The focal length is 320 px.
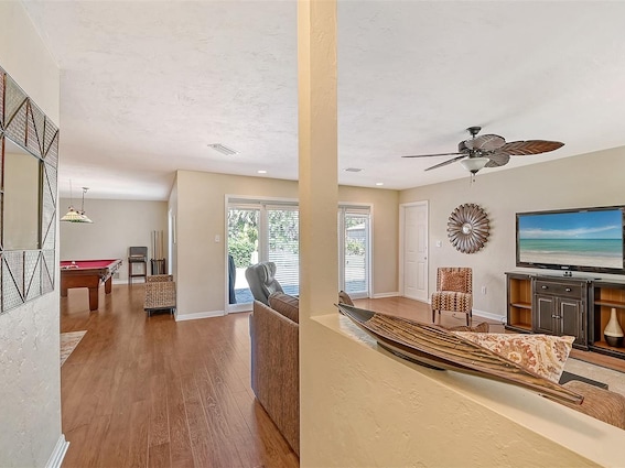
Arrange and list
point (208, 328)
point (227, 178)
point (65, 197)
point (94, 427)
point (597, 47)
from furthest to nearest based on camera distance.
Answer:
point (65, 197)
point (227, 178)
point (208, 328)
point (94, 427)
point (597, 47)

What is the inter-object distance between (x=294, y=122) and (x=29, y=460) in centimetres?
285

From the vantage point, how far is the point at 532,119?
9.50ft

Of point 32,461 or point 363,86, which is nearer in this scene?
point 32,461

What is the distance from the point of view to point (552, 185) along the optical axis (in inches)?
174

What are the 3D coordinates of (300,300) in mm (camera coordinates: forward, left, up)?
(1296, 49, -266)

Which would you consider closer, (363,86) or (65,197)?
(363,86)

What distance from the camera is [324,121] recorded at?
1.22 m

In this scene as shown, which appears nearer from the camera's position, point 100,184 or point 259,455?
point 259,455

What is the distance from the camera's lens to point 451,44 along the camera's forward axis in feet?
5.92

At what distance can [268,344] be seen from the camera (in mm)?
2325

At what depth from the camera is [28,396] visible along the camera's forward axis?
149 cm

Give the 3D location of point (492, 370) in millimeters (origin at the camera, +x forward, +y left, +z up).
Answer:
(581, -324, -246)

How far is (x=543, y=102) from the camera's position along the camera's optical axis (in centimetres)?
255

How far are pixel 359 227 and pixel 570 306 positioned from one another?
3.85 m

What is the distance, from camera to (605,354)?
3.58m

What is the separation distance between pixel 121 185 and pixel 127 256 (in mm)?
3133

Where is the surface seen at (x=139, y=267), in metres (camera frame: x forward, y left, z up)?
(9.21, 4.93, -0.94)

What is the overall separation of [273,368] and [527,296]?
419 cm

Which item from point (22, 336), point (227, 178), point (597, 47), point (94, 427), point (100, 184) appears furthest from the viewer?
point (100, 184)

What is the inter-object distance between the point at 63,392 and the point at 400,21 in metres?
3.64

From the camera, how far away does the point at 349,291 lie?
22.1ft

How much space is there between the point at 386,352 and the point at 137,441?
2.06m
